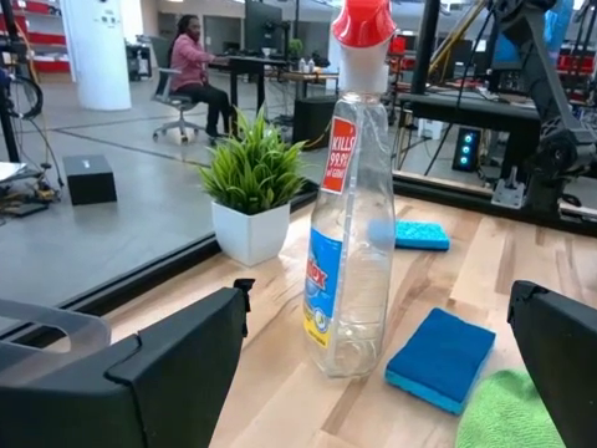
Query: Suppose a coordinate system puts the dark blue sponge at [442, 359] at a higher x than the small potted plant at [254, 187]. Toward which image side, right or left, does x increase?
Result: right
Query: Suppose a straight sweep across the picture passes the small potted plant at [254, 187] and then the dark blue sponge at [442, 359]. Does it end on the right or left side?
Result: right
